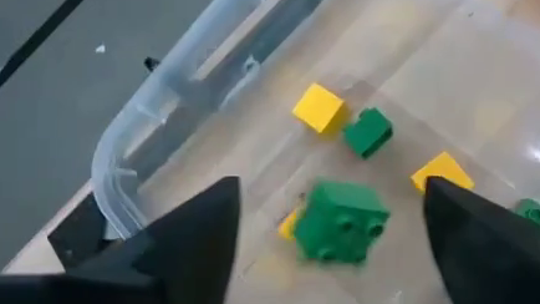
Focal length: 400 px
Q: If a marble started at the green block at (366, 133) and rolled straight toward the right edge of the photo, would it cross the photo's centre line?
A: no
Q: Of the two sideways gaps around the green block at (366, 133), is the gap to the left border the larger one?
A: yes
